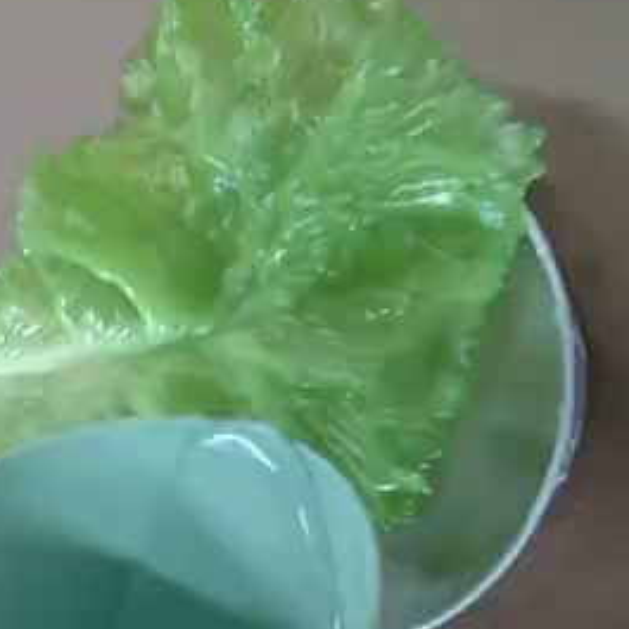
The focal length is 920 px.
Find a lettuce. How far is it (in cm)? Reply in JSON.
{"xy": [278, 250], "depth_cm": 20.5}
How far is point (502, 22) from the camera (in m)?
0.228
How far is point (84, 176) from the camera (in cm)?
21.1
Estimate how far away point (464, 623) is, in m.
0.229
